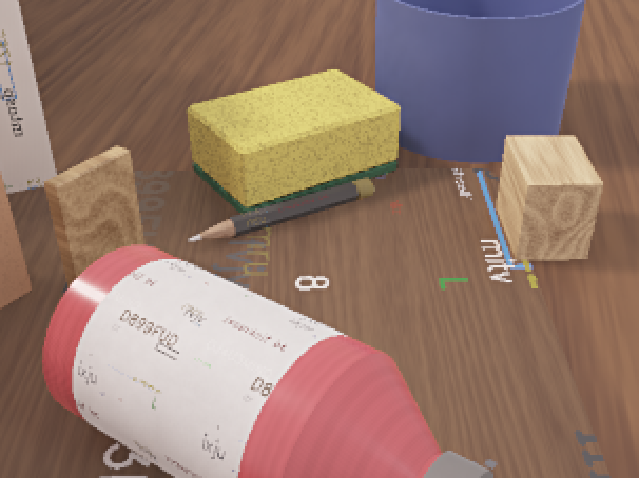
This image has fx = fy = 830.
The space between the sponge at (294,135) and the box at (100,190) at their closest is 2.3 inches.
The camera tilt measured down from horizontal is 33°.
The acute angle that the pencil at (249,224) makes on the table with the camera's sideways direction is 30°.
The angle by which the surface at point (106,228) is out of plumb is 0°.
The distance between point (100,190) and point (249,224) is 3.2 inches.
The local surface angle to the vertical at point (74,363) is 24°.
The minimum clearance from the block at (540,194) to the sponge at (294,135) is 2.5 inches.
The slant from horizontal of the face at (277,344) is 2°.
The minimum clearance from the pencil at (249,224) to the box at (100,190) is 0.8 inches.
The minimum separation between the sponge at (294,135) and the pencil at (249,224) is 0.2 inches.
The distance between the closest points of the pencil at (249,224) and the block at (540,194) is 2.6 inches.
